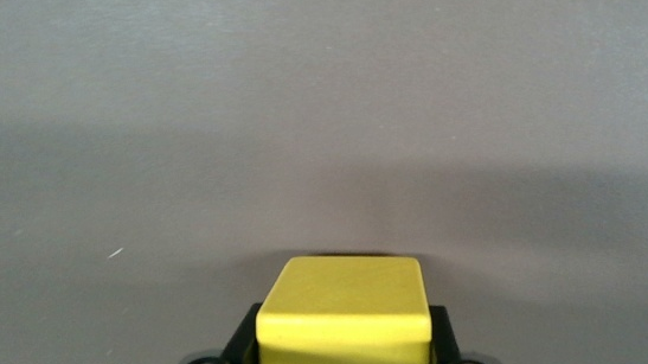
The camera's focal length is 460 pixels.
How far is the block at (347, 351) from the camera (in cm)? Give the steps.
Actual size ≈ 4.9 cm
Edges: (260, 351), (430, 351)
Size in the image = 430 - 260 = 170 px
Depth = focal length * actual size / size in the image = 460 * 4.9 / 170 = 13.3 cm
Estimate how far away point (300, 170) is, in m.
0.184
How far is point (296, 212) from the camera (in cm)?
18.6
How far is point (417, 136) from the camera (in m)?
0.182
